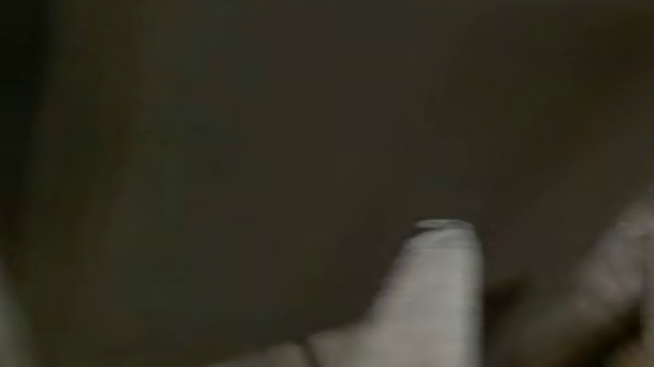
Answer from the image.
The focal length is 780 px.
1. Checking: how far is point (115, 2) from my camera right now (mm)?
232 mm from the camera.
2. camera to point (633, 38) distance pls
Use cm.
That's 32.2 cm.
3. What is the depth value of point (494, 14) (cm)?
27.5 cm, roughly.
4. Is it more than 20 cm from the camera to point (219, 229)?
Yes
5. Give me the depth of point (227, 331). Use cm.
Estimated at 38.8 cm.
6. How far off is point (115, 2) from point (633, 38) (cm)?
My estimate is 20.6 cm.
